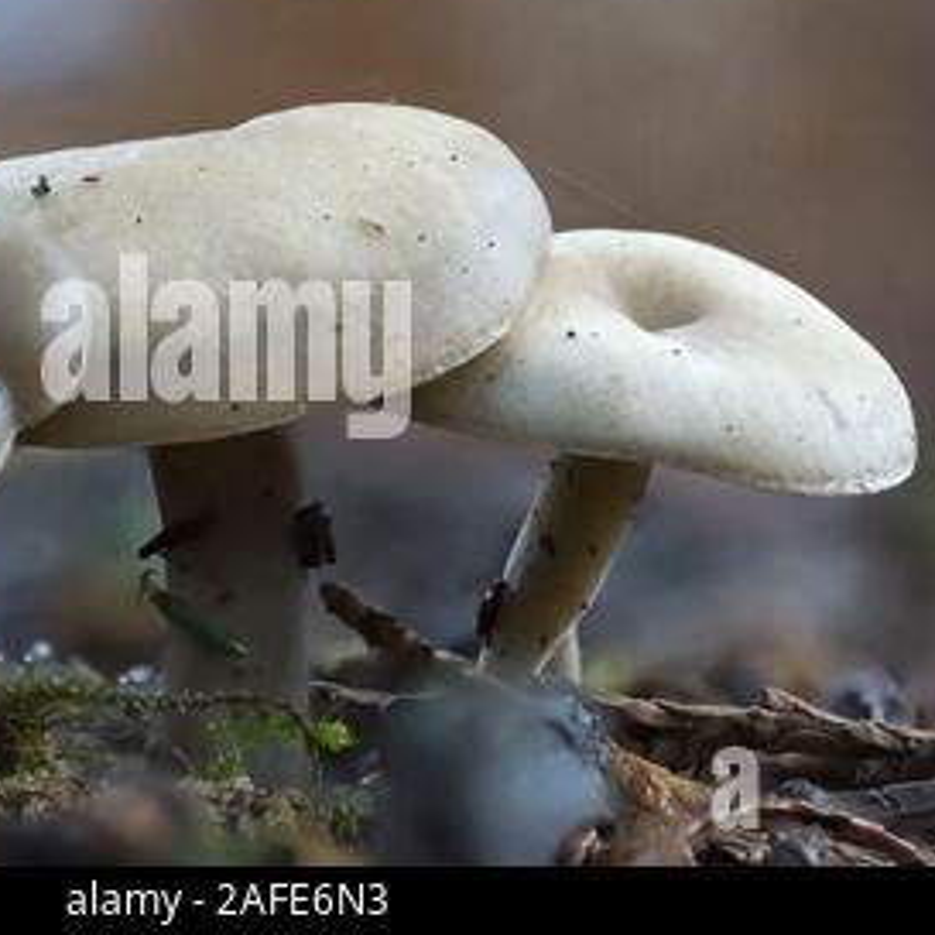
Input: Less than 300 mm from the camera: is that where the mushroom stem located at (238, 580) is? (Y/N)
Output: Y.
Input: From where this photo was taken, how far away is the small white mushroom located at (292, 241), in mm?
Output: ~193 mm.
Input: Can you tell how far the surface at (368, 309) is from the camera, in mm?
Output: ~192 mm.
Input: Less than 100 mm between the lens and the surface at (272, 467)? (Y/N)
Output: N.
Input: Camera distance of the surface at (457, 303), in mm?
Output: ~195 mm.
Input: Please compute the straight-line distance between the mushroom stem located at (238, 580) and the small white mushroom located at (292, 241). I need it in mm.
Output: ~42 mm.
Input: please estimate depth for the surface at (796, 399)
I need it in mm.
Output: ~201 mm.
